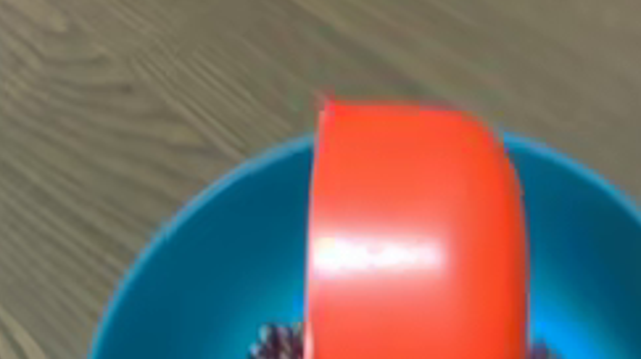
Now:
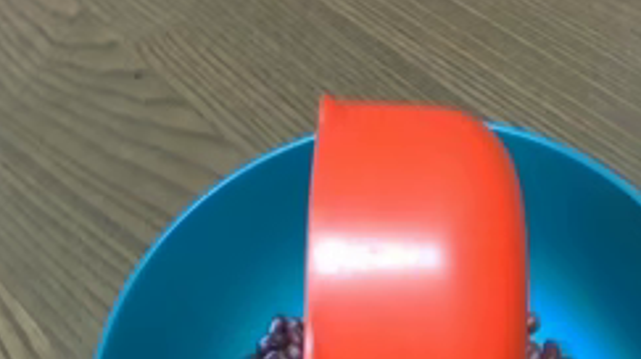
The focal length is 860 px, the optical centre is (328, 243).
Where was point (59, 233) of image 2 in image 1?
[53, 248]
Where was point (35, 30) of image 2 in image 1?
[26, 47]
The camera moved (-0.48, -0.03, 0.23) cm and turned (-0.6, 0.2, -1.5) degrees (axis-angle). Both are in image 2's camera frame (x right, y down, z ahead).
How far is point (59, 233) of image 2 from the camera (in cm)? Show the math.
Same point in image 1: (53, 248)
Lens distortion: small
With the camera's turn undone = (53, 248) rotated by (0.6, -0.2, 1.5) degrees = (50, 232)
Parallax in x = 50 - 59 = -9 px, too small to triangulate
Estimated depth ~ 39.5 cm
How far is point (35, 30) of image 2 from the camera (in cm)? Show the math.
Same point in image 1: (26, 47)
Lens distortion: small
With the camera's turn undone = (26, 47) rotated by (0.6, -0.2, 1.5) degrees = (27, 29)
Parallax in x = 27 - 35 = -8 px, too small to triangulate
Estimated depth ~ 47.3 cm
